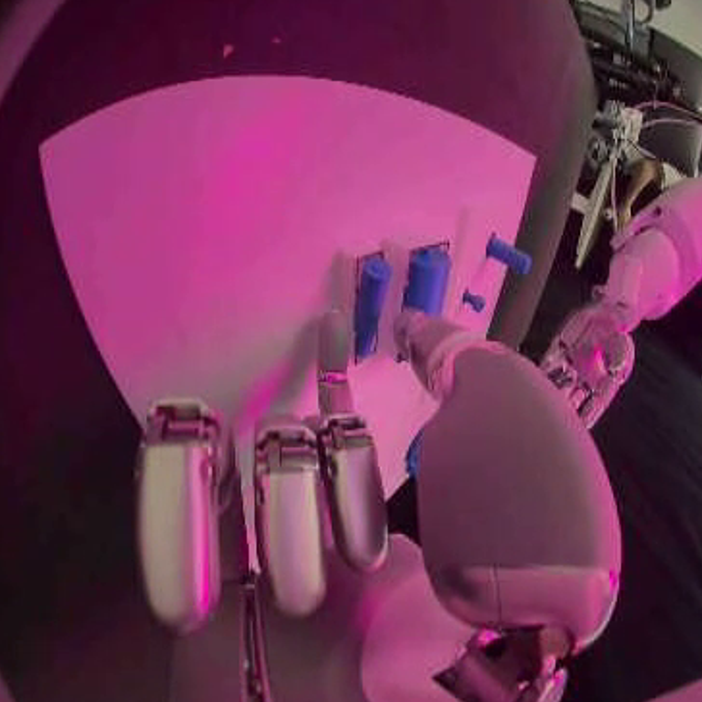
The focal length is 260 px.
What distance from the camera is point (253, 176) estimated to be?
0.310ft

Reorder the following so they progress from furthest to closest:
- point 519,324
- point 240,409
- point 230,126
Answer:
point 519,324 > point 240,409 > point 230,126

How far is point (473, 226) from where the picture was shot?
8.10 inches

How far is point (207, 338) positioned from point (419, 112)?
0.148 meters

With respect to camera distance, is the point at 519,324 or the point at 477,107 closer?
the point at 477,107

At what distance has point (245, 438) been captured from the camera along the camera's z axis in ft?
0.468

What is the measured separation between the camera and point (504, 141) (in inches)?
7.41

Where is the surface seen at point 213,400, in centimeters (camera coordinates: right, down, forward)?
(-6.9, 1.8, 12.0)

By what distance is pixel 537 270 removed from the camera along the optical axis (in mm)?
448

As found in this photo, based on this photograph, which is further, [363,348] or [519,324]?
[519,324]

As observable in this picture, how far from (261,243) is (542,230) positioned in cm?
48.1

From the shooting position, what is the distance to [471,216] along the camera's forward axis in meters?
0.199

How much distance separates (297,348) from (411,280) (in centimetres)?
7.3

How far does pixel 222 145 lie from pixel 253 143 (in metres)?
0.012

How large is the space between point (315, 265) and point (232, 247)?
43 mm

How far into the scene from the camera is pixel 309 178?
110mm

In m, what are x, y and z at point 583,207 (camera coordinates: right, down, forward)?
(1.188, -0.662, 0.953)

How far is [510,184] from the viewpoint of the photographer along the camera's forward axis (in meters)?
0.223

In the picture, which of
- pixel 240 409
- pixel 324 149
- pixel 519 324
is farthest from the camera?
pixel 519 324

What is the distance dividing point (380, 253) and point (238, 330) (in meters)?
0.079

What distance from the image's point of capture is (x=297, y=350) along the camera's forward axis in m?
0.145

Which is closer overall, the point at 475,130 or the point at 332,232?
the point at 332,232

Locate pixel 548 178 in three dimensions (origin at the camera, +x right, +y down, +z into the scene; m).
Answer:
(0.291, -0.225, 0.295)
